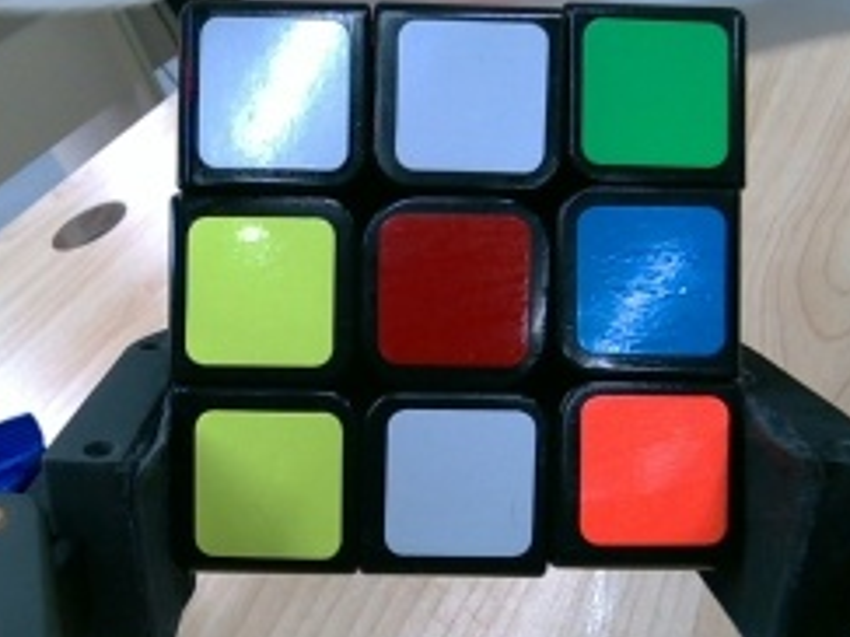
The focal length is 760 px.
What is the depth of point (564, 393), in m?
0.08
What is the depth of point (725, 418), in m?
0.08
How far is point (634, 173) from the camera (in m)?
0.08
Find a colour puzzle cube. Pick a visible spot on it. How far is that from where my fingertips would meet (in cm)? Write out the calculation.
Where the fingertips would meet: at (416, 417), depth ≈ 11.4 cm
Colour puzzle cube: at (452, 404), depth ≈ 8.1 cm
Ahead = object depth − fingertip depth = 8.1 − 11.4 = -3.3 cm
Right of the fingertips ≈ 0.1 cm
Down from the fingertips ≈ -0.4 cm
Distance = √(ahead² + right² + down²) = √((-3.3)² + 0.1² + (-0.4)²) = 3.3 cm
